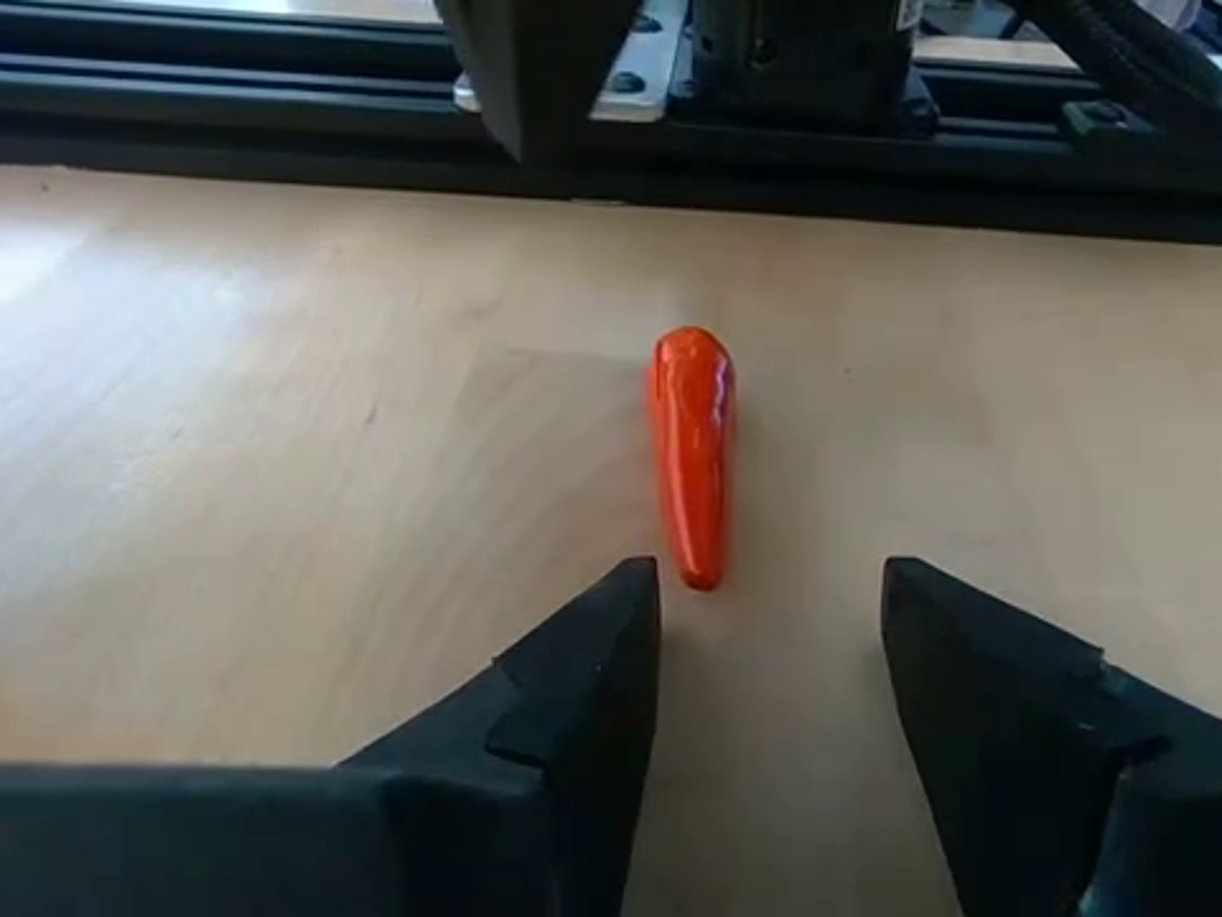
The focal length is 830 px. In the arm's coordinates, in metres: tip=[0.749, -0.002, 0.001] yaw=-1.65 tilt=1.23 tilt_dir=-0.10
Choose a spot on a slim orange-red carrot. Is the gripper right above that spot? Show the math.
Slim orange-red carrot: at (693, 485)
Where the gripper would land: (775, 610)
Offset right in the picture ≈ -0.011 m
Offset up in the picture ≈ 0.004 m
Picture right, in the arm's axes = (cos(yaw), sin(yaw)) = (cos(-1.65), sin(-1.65)) = (-0.079, -0.997)
Picture up, in the arm's axes = (-sin(yaw), cos(yaw)) = (0.997, -0.079)
Move = offset right * picture right + offset up * picture up = -0.011 * (-0.079, -0.997) + 0.004 * (0.997, -0.079) = (0.005, 0.011) m
New position = tip + move = (0.749, -0.002) + (0.005, 0.011) = (0.754, 0.009) m
Length of the move = sqrt(0.005^2 + 0.011^2) = 0.012 m
Lined up (within 0.02 m)? 0.012 < 0.02, so yes
